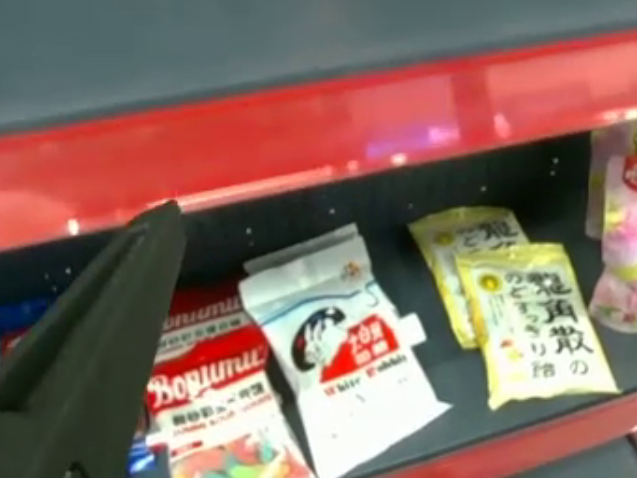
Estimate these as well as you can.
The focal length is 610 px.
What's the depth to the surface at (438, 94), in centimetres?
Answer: 25.1 centimetres
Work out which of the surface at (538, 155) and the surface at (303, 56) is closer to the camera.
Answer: The surface at (303, 56)
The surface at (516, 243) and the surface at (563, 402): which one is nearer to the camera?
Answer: The surface at (563, 402)
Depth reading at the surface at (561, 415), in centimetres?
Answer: 57.0 centimetres
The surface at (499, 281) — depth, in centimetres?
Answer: 65.0 centimetres
